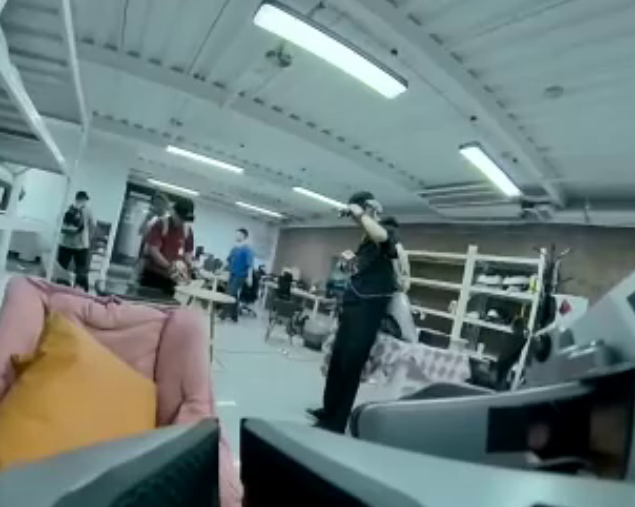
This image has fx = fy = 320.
Q: Give a pixel on a cushion, and its distance along the optical axis in centimeters. Not visible? Then just say null.
A: (62, 398), 43cm
Q: How far does the surface at (396, 167) lie from the point of view of this shot? No need to be exact.
A: 462cm
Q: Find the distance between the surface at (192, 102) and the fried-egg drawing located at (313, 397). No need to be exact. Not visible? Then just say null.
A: null
Q: How much is the distance from the surface at (230, 70) to the surface at (377, 354)? No need to be exact.
A: 287cm
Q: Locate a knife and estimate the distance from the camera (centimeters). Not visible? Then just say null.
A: null
